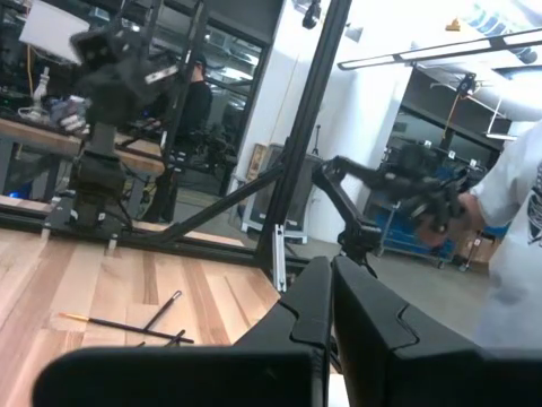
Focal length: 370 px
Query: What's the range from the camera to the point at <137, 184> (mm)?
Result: 1980
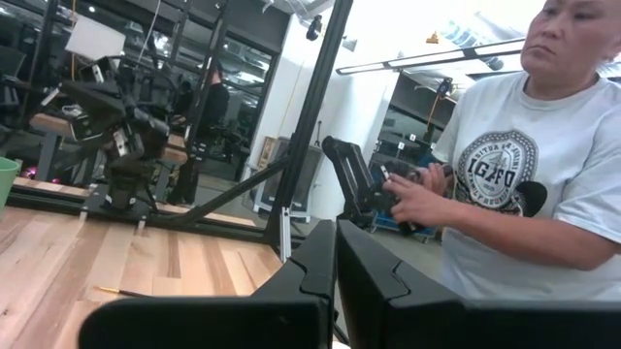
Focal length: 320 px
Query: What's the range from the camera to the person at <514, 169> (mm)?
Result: 651
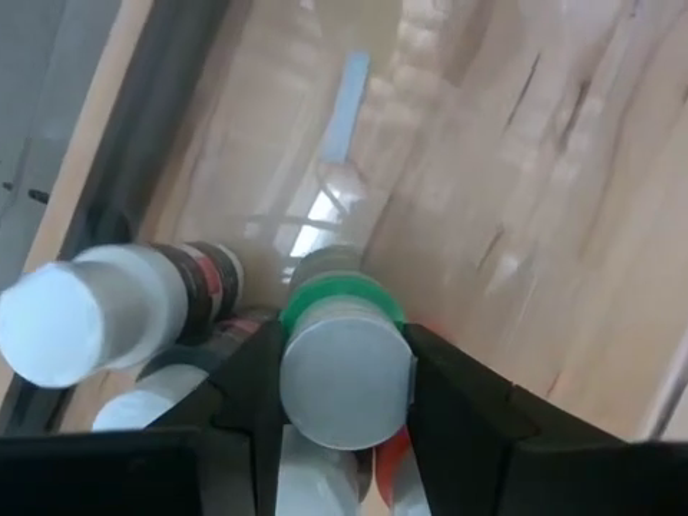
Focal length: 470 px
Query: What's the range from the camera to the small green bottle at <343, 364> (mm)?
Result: 87
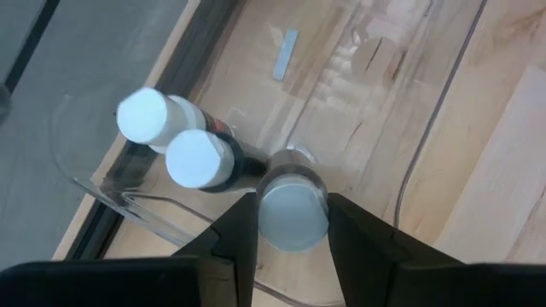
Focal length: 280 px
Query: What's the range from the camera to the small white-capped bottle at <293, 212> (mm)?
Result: 96
